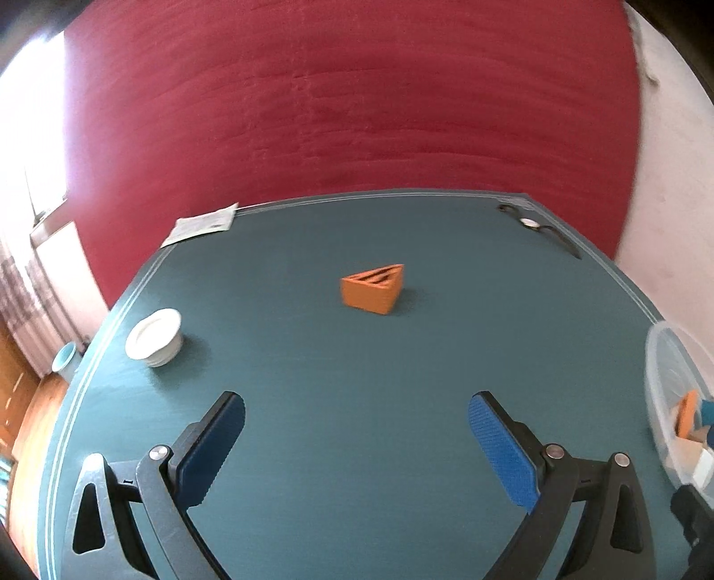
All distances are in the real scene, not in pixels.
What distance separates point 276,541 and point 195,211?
0.604 meters

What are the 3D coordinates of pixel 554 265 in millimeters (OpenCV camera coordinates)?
(257, -65, 295)

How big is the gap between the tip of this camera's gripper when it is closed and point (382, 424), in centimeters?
5.3

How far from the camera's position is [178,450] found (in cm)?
6.3

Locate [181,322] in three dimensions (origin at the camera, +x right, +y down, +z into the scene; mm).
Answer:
(-189, 9, 250)

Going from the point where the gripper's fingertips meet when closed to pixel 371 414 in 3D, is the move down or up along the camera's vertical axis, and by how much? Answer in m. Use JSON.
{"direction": "down", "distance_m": 0.031}

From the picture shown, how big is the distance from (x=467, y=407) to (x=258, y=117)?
55.7 cm

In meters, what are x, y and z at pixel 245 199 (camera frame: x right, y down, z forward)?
(-0.233, -0.236, 0.496)

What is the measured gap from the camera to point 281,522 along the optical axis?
0.119 metres

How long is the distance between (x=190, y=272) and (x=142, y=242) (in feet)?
1.232

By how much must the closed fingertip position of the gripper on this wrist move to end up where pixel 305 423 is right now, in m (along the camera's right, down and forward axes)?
(-0.035, 0.037, 0.039)

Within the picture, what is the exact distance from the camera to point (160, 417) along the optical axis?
0.167 m

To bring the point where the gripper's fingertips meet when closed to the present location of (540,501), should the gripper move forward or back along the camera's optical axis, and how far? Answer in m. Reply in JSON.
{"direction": "back", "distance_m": 0.086}

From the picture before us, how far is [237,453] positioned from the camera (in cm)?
15.2

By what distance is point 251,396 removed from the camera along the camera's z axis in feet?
0.610

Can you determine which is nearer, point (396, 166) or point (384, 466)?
point (384, 466)

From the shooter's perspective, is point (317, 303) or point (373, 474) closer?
point (373, 474)

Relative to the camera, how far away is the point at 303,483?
0.455ft

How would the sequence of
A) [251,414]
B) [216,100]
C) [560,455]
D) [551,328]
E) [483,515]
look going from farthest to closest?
[216,100] → [551,328] → [251,414] → [483,515] → [560,455]

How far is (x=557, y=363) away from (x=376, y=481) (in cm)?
17.4

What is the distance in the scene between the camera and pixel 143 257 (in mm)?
533

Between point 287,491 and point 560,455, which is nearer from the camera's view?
point 560,455

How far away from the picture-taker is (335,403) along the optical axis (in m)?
0.180

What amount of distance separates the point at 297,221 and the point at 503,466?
16.41 inches

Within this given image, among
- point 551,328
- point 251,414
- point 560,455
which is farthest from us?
point 551,328

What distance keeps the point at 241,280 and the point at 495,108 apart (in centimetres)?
57.3

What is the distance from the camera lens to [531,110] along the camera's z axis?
38.6cm
